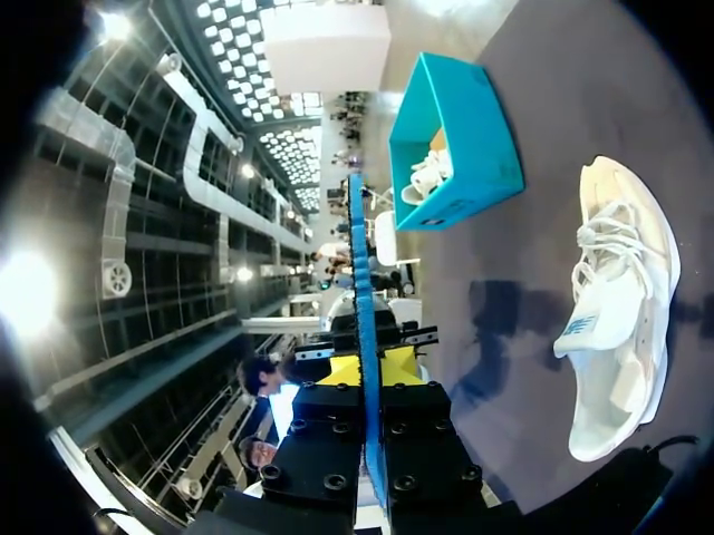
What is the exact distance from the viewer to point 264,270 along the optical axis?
24.101 ft

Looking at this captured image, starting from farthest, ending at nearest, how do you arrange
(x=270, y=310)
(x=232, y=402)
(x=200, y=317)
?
(x=270, y=310), (x=232, y=402), (x=200, y=317)

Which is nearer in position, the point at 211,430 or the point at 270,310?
the point at 211,430

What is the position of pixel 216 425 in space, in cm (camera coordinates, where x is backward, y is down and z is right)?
(-430.1, 408.7, -419.8)

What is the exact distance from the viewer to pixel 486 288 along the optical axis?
1.474ft

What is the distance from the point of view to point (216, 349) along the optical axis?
513.8cm

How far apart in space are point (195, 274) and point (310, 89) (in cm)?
549.7

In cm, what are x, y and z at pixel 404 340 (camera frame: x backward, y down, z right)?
(-21.3, 6.3, 3.0)

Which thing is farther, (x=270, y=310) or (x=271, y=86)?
(x=270, y=310)

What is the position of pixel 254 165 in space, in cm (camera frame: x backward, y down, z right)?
(-677.7, -375.7, -407.2)

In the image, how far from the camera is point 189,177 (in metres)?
4.019

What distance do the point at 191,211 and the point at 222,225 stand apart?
50.38 inches

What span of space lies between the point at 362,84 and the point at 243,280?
6.635m

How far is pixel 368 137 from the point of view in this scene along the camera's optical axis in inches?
229.60

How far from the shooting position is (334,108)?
6.070 meters

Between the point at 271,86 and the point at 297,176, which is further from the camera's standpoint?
the point at 297,176

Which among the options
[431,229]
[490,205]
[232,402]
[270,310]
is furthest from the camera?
[270,310]

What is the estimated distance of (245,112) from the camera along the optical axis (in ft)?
17.328

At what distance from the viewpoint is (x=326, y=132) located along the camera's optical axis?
21.239ft

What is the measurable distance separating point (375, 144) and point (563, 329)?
228.89 inches

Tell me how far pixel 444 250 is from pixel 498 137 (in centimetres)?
38.9

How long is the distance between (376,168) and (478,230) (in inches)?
204.55

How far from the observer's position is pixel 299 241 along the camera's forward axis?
25.362ft
